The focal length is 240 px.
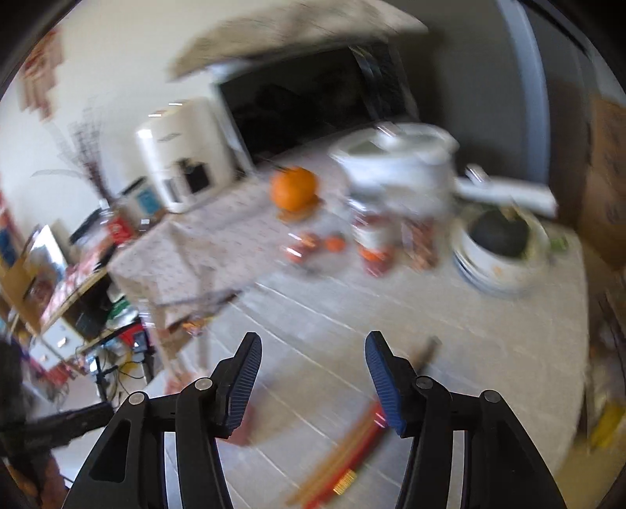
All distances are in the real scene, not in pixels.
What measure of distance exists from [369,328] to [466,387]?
16.5cm

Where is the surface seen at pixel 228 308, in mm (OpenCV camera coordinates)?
(-177, 69, 472)

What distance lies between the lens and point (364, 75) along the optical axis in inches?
16.82

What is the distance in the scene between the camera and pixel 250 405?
0.303 meters

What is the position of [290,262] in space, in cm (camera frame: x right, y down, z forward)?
(-5.2, -2.8, 51.3)

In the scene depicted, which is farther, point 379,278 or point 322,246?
point 322,246

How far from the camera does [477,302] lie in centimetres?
30.1

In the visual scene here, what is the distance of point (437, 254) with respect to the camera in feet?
1.190

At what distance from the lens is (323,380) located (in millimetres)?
304

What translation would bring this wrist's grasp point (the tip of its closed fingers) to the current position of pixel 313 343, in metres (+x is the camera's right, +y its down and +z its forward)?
(-0.002, 0.066, 0.223)

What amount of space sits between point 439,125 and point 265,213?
2.122ft

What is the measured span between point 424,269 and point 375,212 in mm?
137

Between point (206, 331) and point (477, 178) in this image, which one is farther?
point (206, 331)

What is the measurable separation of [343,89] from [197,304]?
0.740 meters

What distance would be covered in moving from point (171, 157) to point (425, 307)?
2.132ft

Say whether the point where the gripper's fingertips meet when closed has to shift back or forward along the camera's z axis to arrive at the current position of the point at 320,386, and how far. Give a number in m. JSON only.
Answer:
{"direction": "forward", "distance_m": 0.170}

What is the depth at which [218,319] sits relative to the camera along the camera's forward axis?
457 millimetres

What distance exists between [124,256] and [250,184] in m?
0.457

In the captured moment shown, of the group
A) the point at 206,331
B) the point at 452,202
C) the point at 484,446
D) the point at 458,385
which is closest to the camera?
the point at 484,446

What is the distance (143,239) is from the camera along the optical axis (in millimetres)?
572

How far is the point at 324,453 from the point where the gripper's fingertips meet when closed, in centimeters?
20.1

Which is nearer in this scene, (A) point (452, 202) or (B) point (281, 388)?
(B) point (281, 388)

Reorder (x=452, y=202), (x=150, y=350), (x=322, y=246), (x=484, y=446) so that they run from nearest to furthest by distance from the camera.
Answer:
(x=484, y=446), (x=452, y=202), (x=322, y=246), (x=150, y=350)

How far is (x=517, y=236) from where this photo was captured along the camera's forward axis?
0.782 ft

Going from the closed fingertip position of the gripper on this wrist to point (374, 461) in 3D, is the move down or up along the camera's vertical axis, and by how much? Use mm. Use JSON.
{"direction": "down", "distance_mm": 173}

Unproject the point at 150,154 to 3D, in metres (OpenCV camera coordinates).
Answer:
(-0.443, -0.325, 0.476)

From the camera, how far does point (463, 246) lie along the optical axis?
31.9cm
